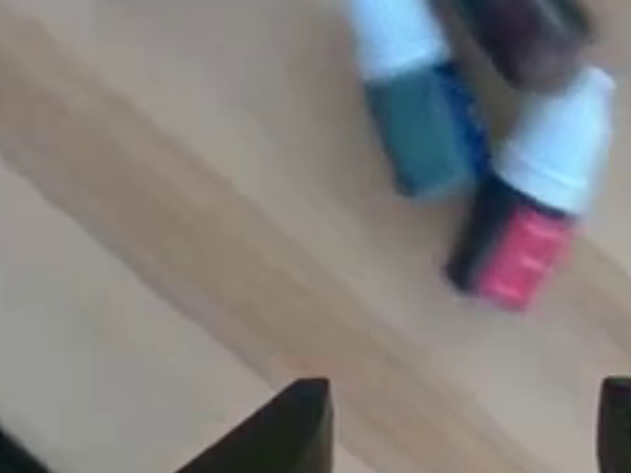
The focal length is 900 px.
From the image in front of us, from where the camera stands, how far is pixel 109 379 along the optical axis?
8.96 inches

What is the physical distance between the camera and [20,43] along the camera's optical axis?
21.0cm

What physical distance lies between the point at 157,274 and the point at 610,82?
0.362ft

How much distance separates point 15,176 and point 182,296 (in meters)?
0.05

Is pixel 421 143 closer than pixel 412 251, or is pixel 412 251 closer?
pixel 421 143

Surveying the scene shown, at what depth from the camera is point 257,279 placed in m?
0.21

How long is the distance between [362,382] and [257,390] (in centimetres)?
2.7

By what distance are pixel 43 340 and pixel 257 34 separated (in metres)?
0.10

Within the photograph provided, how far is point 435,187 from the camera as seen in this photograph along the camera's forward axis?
6.68 inches

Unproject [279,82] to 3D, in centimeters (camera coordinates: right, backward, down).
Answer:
(-0.7, -19.2, -3.2)

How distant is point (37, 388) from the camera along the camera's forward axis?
0.24 m

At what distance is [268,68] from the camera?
192 millimetres

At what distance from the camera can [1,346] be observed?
0.24 meters

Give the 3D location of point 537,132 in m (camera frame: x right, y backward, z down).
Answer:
(0.041, -0.162, -0.019)

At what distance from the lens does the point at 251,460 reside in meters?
0.08

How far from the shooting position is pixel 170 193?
0.21m

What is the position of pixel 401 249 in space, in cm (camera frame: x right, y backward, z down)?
(1.9, -19.3, 0.3)

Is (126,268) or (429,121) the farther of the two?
(126,268)

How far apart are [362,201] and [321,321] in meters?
0.03

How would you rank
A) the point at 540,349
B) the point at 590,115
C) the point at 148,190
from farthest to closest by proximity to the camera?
the point at 148,190 → the point at 540,349 → the point at 590,115

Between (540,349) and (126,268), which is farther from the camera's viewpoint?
(126,268)

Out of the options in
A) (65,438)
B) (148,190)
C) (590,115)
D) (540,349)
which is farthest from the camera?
(65,438)
